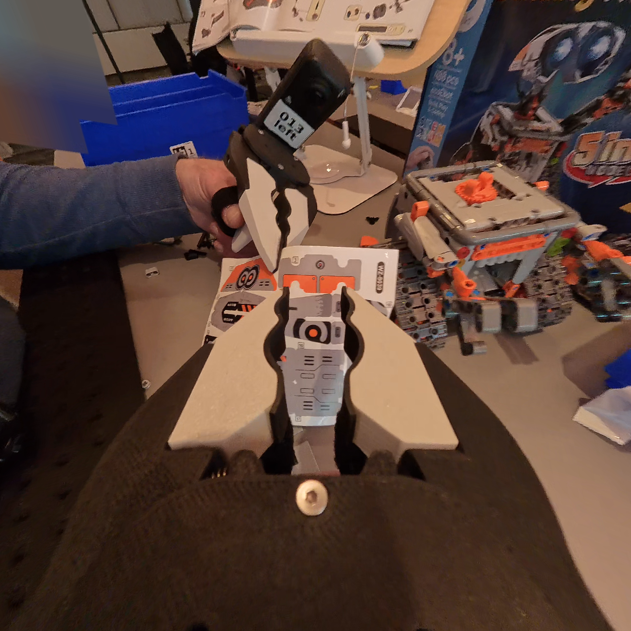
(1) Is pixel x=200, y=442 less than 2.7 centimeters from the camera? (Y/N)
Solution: N.
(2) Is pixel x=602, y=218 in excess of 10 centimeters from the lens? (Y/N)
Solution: Y.
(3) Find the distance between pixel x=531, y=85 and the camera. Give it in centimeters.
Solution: ~24.7 centimeters.
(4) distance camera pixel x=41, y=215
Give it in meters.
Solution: ~0.275 meters.
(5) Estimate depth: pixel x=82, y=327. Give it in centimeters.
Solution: ~25.8 centimeters.
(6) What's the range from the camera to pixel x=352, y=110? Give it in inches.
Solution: ~27.0 inches.
